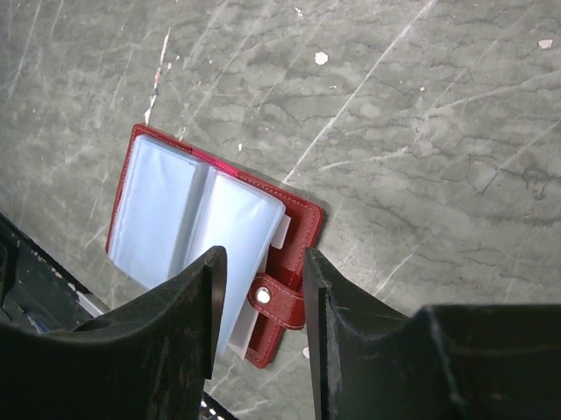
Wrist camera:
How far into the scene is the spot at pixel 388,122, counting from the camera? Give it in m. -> 0.183 m
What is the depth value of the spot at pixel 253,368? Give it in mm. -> 235 mm
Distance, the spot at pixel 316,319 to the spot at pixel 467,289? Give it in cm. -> 10.7 cm
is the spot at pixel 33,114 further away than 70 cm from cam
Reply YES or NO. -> NO
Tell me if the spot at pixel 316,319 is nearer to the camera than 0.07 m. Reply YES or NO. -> NO
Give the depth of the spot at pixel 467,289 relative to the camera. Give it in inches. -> 6.7 in
